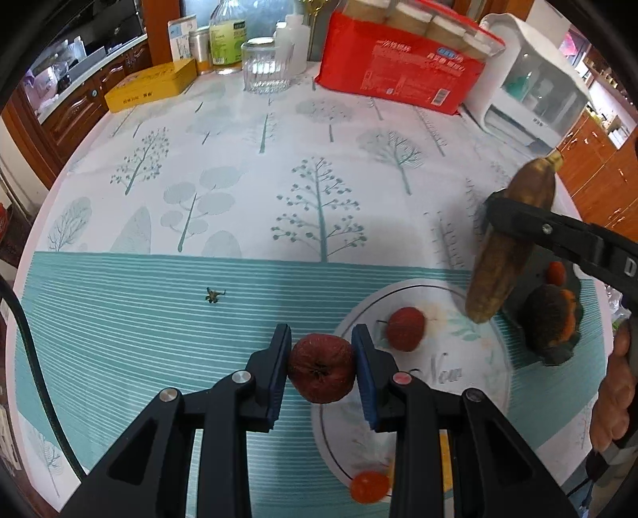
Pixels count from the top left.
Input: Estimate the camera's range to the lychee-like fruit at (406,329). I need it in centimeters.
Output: 16.1
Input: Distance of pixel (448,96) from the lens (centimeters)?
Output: 31.6
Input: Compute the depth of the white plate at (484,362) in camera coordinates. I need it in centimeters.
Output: 18.1
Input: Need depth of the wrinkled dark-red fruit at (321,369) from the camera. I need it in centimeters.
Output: 9.5
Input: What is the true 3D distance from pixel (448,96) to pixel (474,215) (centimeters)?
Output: 26.2
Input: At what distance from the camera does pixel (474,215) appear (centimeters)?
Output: 25.2
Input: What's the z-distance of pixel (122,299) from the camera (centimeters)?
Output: 16.5
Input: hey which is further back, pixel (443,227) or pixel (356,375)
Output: pixel (443,227)
